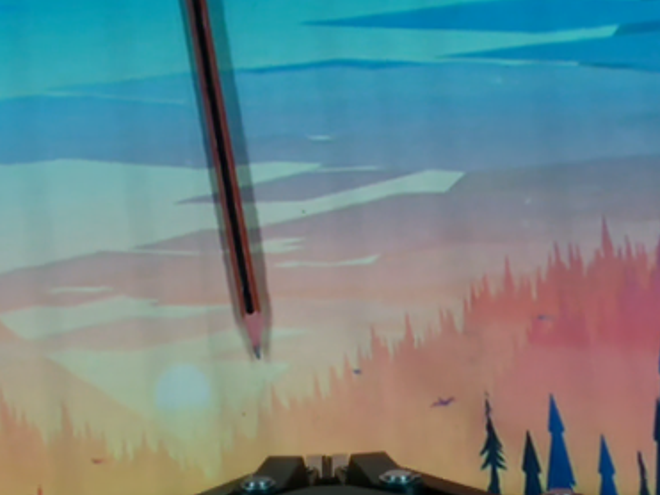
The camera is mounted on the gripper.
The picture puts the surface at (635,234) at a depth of 30.4 centimeters.
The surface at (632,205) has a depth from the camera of 30.4 centimeters.
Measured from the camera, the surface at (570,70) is 30.6 centimeters away.
